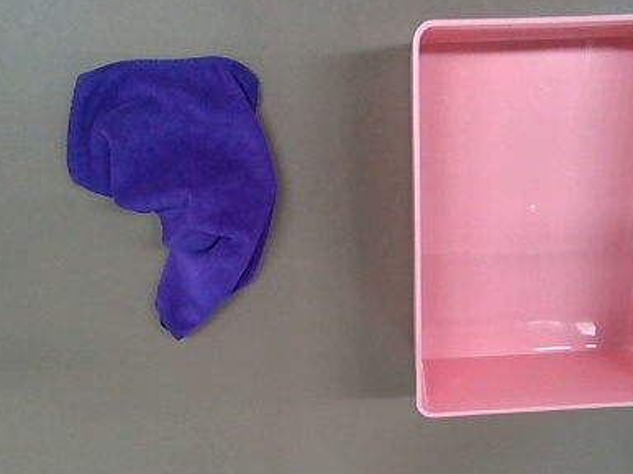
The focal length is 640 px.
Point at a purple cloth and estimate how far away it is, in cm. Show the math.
Location: (164, 132)
Edges: (150, 59), (199, 324)
Size in pixels = √((199 − 150)² + (324 − 59)²) = 269 px
Physical size ≈ 24.0 cm
Distance = focal length × physical size / size in pixels = 640 × 24.0 / 269 = 57.1 cm
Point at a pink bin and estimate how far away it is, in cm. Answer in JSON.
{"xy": [569, 135], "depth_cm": 57.9}
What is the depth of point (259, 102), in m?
0.565
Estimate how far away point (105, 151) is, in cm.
55.3
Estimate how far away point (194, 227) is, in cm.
55.4
